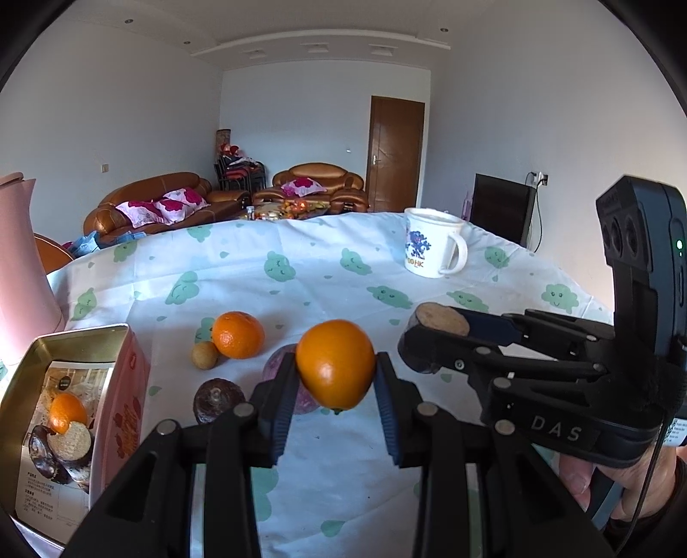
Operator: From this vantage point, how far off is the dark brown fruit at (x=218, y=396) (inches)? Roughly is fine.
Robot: 6 in.
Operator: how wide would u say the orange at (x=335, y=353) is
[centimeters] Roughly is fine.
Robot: 3 cm.
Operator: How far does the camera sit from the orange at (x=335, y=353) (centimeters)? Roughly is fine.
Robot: 10 cm.
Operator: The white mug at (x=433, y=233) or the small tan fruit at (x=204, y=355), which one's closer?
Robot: The small tan fruit.
